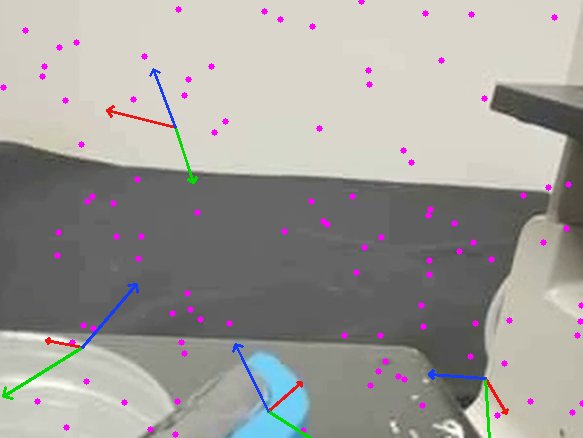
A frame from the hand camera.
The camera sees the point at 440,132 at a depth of 109.5 cm.
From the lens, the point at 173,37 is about 106.5 cm away.
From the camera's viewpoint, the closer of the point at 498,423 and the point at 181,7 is the point at 498,423.
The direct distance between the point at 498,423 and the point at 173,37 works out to 74.0 cm.
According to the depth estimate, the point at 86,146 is 110.9 cm from the camera.
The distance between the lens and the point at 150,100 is 108.9 cm.
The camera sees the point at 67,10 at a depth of 106.0 cm.
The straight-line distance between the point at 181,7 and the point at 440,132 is 35.8 cm.
